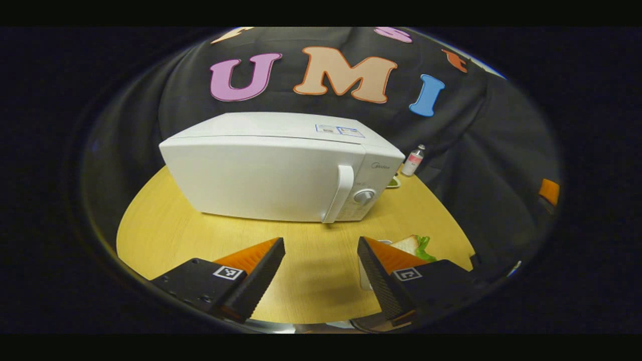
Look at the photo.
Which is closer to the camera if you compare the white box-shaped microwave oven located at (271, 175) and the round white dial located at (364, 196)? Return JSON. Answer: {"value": "white box-shaped microwave oven"}
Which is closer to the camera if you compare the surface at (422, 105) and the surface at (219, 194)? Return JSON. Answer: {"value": "surface at (219, 194)"}
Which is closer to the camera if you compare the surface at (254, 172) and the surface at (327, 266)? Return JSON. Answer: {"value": "surface at (254, 172)"}
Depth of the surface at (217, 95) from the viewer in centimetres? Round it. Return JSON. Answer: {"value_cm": 45}
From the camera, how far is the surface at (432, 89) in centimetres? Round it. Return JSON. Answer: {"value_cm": 43}
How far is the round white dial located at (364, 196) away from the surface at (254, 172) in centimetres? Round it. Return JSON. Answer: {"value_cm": 20}
